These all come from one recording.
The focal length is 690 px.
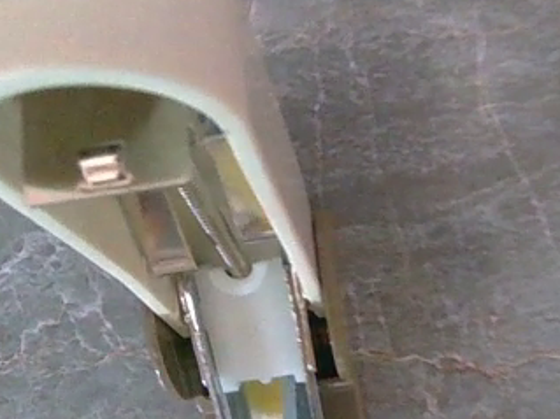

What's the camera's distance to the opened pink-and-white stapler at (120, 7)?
About 4.7 centimeters.
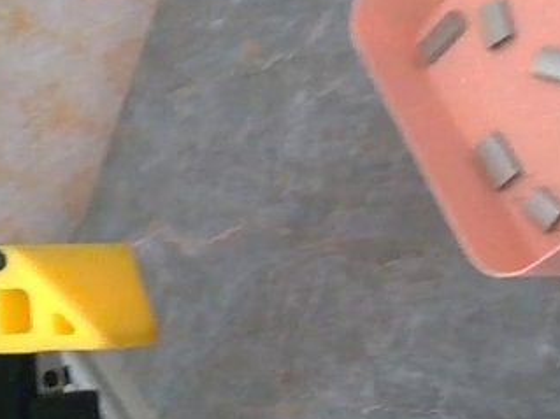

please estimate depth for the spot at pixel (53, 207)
Around 74.2 centimeters.
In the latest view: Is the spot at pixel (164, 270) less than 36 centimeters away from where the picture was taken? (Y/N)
N.
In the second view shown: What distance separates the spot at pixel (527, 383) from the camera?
Somewhere near 28.1 centimeters.
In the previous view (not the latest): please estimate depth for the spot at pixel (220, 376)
9.9 centimeters from the camera.
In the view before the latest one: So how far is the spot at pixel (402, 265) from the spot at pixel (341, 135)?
2.4 centimeters or so.
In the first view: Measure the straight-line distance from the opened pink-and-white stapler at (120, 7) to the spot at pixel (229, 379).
approx 6.5 centimeters
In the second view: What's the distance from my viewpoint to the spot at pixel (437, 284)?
The spot at pixel (437, 284) sits about 33.1 centimeters away.
